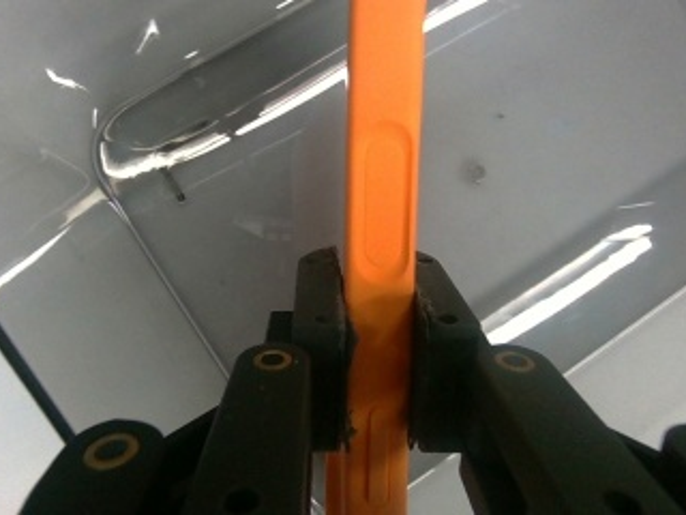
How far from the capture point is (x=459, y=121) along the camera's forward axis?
17.3cm

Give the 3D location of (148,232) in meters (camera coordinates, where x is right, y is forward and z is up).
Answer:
(-0.066, 0.155, 0.008)

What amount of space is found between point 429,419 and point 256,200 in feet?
0.339

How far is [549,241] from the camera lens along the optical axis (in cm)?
17.9

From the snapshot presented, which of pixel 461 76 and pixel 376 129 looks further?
pixel 461 76

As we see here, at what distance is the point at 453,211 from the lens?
6.80 inches

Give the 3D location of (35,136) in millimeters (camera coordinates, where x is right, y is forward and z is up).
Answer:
(-102, 149, 40)

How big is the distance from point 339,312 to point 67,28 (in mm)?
143

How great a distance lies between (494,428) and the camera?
0.213 ft

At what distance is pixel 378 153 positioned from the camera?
81 millimetres

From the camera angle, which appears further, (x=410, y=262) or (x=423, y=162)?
(x=423, y=162)

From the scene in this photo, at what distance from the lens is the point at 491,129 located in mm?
175

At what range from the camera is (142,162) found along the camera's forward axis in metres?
0.155

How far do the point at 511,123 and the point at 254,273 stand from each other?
0.110 metres

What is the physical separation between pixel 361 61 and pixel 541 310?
13.4 cm

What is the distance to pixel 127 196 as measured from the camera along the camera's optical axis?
0.506 feet

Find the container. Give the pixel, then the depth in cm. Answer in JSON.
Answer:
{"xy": [564, 162], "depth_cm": 18.0}

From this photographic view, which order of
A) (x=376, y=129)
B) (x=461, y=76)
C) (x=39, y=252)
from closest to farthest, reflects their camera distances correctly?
(x=376, y=129) → (x=39, y=252) → (x=461, y=76)
